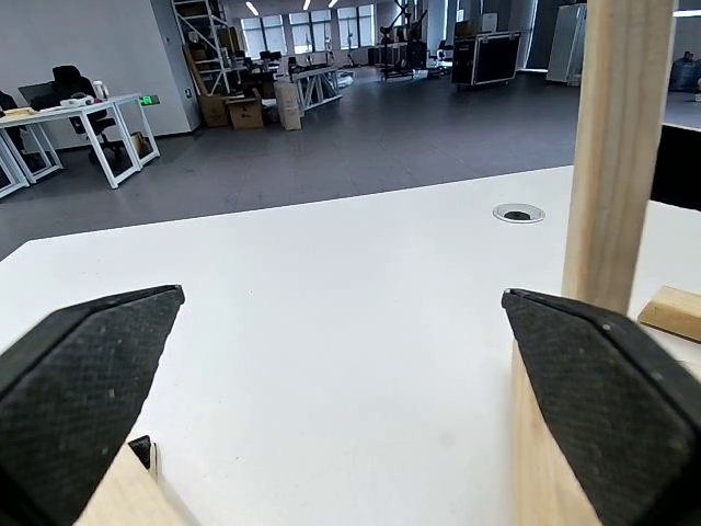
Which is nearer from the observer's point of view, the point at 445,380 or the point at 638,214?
the point at 638,214

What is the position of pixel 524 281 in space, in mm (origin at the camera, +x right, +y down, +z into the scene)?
(165, 1, 314)

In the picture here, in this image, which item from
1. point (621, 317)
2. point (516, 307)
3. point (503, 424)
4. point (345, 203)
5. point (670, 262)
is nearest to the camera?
point (621, 317)

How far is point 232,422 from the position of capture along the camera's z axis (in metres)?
0.22

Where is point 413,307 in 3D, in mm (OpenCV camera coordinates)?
(57, 25, 297)

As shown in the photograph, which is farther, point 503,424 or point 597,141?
point 503,424

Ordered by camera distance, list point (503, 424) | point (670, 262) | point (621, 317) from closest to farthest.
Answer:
point (621, 317) → point (503, 424) → point (670, 262)

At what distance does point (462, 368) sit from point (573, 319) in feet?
0.59

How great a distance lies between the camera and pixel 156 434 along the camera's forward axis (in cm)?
21.7

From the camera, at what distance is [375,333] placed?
10.80 inches

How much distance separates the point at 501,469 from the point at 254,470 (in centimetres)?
13.7

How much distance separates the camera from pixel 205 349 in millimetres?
278

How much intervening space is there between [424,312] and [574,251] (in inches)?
7.48

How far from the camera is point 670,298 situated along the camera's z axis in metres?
0.26

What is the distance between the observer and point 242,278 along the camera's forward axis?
36.1 centimetres

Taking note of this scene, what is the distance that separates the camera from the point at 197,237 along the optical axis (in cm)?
45.2

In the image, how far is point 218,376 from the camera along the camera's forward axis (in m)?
0.25

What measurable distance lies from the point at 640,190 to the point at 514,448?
0.15m

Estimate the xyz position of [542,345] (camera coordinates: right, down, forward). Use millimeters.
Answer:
(44, 15, 77)

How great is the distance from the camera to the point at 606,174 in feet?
0.33

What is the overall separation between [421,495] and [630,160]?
0.17 m

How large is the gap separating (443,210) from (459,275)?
152 millimetres

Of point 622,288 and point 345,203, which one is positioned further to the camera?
point 345,203
